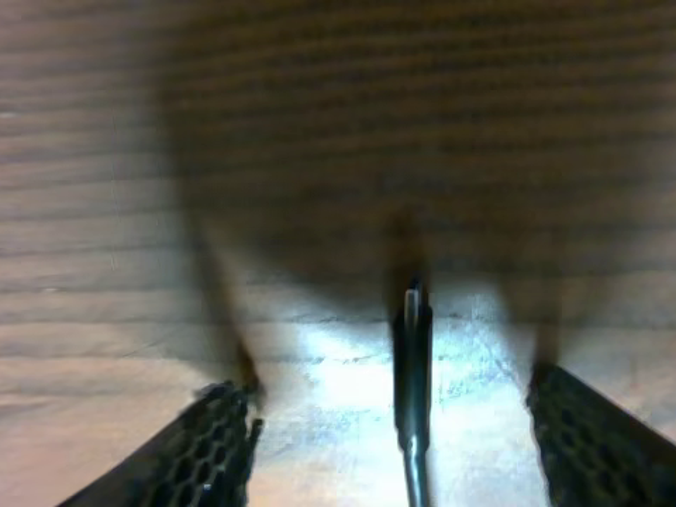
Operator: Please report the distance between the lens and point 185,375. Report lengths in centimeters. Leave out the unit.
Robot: 10.3
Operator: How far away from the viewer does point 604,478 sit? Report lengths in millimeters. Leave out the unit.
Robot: 58
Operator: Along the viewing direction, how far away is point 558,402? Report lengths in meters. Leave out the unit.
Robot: 0.083
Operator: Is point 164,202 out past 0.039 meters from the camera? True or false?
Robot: true
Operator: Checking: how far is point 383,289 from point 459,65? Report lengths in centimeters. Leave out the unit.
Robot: 4.2
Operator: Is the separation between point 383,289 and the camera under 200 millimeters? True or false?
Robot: true
